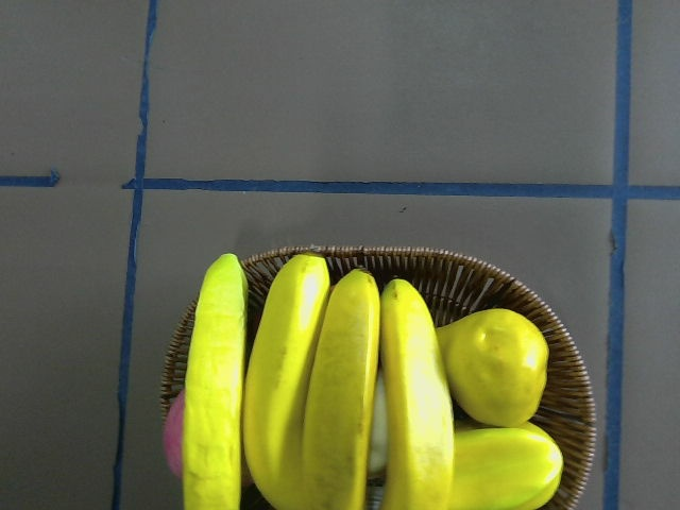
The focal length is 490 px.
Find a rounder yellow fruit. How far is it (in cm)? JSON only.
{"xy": [494, 351], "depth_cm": 30.0}
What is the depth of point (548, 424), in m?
0.346
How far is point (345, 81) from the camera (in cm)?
41.4
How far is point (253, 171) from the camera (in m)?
0.427
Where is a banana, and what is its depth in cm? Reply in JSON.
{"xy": [338, 411], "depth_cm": 29.2}
